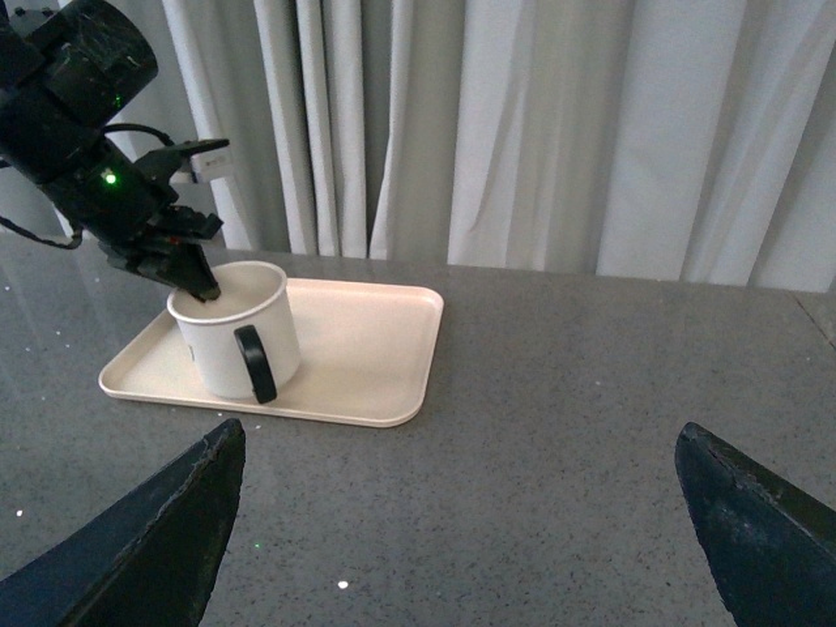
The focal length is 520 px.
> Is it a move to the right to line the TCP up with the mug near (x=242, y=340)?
No
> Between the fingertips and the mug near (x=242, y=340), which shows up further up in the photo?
The mug near (x=242, y=340)
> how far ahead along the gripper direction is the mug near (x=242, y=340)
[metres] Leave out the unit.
0.268
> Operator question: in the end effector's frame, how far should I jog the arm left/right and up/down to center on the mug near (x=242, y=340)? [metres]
left 0.147, down 0.148
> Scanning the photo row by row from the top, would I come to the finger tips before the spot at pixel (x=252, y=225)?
No
